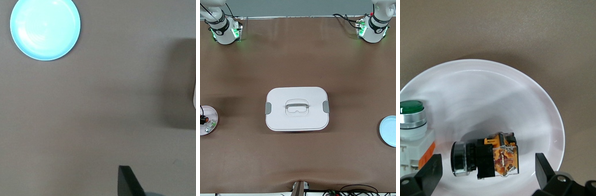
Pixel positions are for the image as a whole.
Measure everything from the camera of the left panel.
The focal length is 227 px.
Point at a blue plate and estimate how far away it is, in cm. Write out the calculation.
Pixel: (45, 23)
Opposite edges: (13, 40), (76, 8)
Size in pixels = √((76 - 13)² + (40 - 8)²) = 71 px
True size ≈ 18.6 cm
Distance from the camera = focal length · true size / size in pixels = 227 · 18.6 / 71 = 59.5 cm
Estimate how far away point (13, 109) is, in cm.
64.8
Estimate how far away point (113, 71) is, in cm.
63.2
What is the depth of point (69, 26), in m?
0.605
